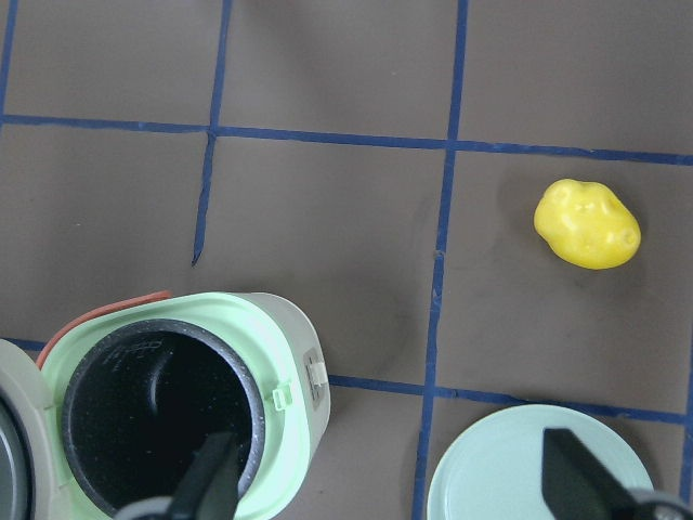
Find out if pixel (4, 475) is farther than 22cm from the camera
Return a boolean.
True
